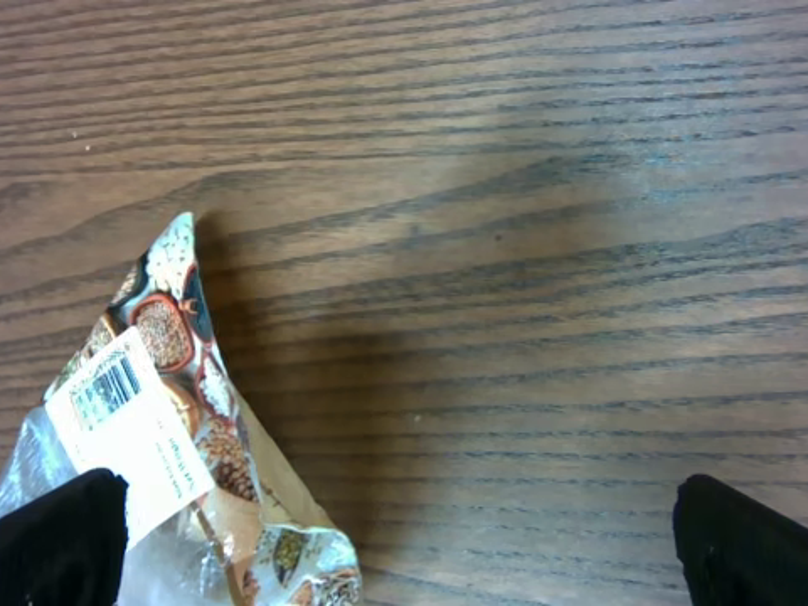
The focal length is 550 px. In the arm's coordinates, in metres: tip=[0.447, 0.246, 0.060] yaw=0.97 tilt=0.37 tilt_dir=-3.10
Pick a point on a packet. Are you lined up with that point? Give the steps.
Packet: pixel (248, 547)
Going straight down, the gripper lands at: (465, 392)
Offset right in the image ≈ -0.047 m
Offset up in the image ≈ -0.031 m
Image right, in the arm's axes = (cos(yaw), sin(yaw)) = (cos(0.97), sin(0.97)) = (0.565, 0.825)
Image up, in the arm's axes = (-sin(yaw), cos(yaw)) = (-0.825, 0.565)
Move = offset right × image right + offset up × image up = -0.047 × (0.565, 0.825) + (-0.031) × (-0.825, 0.565) = (-0.001, -0.056) m
Goal = tip + move = (0.447, 0.246) + (-0.001, -0.056) = (0.446, 0.190) m
Distance to move = √((-0.001)² + (-0.056)²) = 0.056 m
Lined up (within 0.02 m)? 0.056 ≥ 0.02, so no
